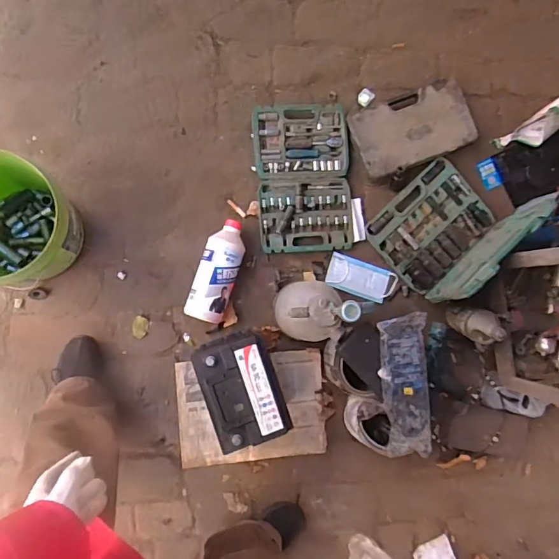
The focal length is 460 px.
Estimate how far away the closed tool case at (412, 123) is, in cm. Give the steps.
Edge pixels: (356, 150), (468, 107)
True size ≈ 31.5 cm
Apparent size = √((468 - 356)² + (150 - 107)²) = 120 px
Distance from the camera = focal length × true size / apparent size = 460 × 31.5 / 120 = 120.8 cm
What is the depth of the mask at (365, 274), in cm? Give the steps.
Edge pixels: (327, 267), (394, 291)
True size ≈ 18.9 cm
Apparent size = √((394 - 327)² + (291 - 267)²) = 71 px
Distance from the camera = focal length × true size / apparent size = 460 × 18.9 / 71 = 122.5 cm
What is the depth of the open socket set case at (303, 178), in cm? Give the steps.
Edge pixels: (297, 104), (306, 253)
True size ≈ 38.6 cm
Apparent size = √((306 - 297)² + (253 - 104)²) = 149 px
Distance from the camera = focal length × true size / apparent size = 460 × 38.6 / 149 = 119.2 cm
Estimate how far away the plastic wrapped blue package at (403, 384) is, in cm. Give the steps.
Edge pixels: (413, 311), (419, 455)
True size ≈ 32.3 cm
Apparent size = √((419 - 413)² + (455 - 311)²) = 144 px
Distance from the camera = focal length × true size / apparent size = 460 × 32.3 / 144 = 103.2 cm
